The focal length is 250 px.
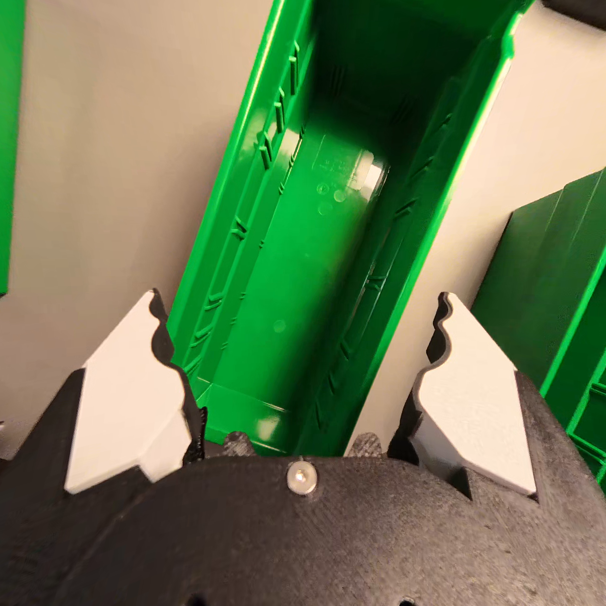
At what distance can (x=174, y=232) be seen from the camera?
0.788ft

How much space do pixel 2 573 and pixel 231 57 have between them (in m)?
0.32

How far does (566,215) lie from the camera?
0.590ft

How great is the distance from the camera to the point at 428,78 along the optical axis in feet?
0.53

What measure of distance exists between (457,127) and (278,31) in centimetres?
9.4

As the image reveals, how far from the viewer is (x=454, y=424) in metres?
0.07

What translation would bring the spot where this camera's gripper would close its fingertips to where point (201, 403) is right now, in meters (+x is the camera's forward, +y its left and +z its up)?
(0.048, 0.079, -0.094)

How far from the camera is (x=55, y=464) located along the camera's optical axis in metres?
0.06

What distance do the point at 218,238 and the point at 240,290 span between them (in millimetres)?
78

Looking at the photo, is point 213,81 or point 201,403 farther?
point 213,81

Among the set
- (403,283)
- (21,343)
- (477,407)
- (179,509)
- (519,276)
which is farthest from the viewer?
(21,343)

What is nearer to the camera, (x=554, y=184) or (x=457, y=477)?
(x=457, y=477)

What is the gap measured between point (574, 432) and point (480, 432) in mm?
242

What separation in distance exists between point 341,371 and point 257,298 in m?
0.10

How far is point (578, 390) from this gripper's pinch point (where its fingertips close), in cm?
25.2

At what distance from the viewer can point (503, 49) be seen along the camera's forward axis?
112 millimetres

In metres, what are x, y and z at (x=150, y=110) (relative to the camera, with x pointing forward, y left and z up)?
(0.228, 0.137, 0.172)

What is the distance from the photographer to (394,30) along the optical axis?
145 mm

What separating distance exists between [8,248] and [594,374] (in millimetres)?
522

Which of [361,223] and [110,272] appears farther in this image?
[110,272]

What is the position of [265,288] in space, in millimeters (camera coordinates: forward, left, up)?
(220, 32, 13)

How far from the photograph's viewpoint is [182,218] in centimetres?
23.9

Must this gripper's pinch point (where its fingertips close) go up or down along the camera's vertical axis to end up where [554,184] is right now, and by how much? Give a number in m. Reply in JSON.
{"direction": "up", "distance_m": 0.097}

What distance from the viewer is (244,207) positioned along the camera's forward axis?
147 mm

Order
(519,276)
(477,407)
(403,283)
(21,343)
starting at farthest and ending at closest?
1. (21,343)
2. (519,276)
3. (403,283)
4. (477,407)

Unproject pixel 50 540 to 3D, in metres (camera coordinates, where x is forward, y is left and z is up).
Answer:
(0.045, 0.044, -0.042)

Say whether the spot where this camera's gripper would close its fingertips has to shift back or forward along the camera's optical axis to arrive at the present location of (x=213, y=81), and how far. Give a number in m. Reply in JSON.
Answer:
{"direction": "forward", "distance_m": 0.073}
